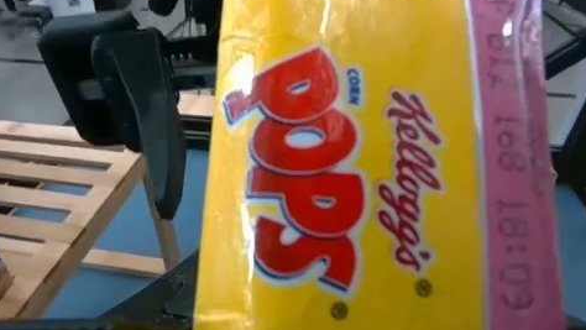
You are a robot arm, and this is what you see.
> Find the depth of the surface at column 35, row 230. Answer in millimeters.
239 millimeters
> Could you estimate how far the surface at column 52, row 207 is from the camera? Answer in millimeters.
256 millimeters
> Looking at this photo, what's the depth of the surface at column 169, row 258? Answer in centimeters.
40.2 centimeters
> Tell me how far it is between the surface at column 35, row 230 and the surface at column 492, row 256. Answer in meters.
0.263 meters
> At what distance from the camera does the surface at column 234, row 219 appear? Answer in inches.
2.4 inches
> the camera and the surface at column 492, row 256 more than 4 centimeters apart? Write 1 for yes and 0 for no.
1
